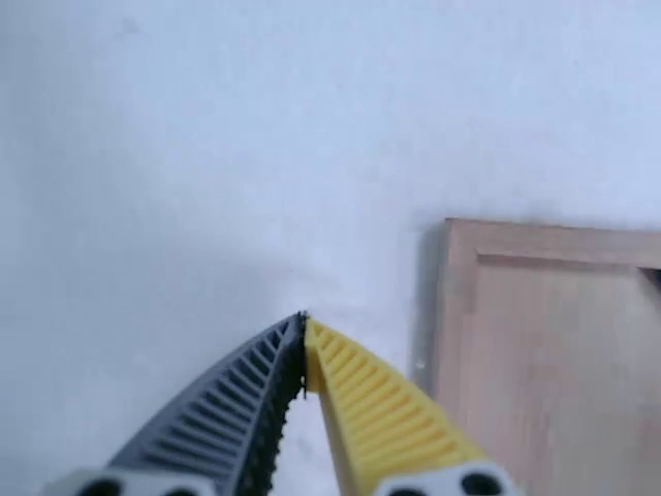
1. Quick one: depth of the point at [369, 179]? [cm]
Approximately 14.2 cm
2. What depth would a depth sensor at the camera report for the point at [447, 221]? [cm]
Approximately 13.8 cm
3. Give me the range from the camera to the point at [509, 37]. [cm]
Approximately 13.9 cm
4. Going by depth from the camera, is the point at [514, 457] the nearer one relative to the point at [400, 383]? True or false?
False
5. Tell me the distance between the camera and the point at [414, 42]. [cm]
Approximately 14.0 cm
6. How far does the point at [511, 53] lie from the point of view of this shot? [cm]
Approximately 13.9 cm
